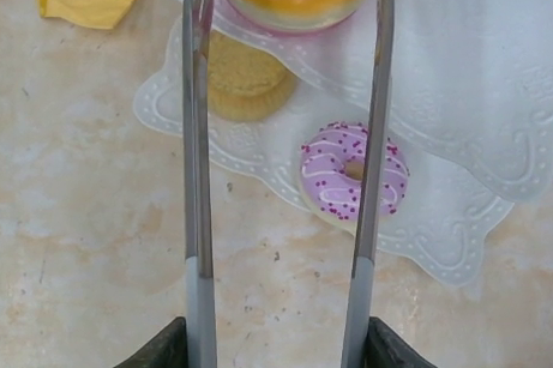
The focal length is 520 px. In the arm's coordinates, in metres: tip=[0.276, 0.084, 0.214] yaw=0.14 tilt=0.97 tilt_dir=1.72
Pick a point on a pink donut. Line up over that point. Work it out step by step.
Pink donut: at (334, 149)
Where the gripper would land: (290, 315)
Offset right in the image ≈ 0.026 m
Offset up in the image ≈ 0.100 m
Image right, in the arm's axes = (cos(yaw), sin(yaw)) = (cos(0.14), sin(0.14)) = (0.990, 0.140)
Image up, in the arm's axes = (-sin(yaw), cos(yaw)) = (-0.140, 0.990)
Move = offset right × image right + offset up × image up = 0.026 × (0.990, 0.140) + 0.100 × (-0.140, 0.990) = (0.012, 0.103) m
New position = tip + move = (0.276, 0.084) + (0.012, 0.103) = (0.288, 0.187) m
Length of the move = √(0.012² + 0.103²) = 0.104 m
Lined up already (within 0.02 m)? 0.104 ≥ 0.02, so no
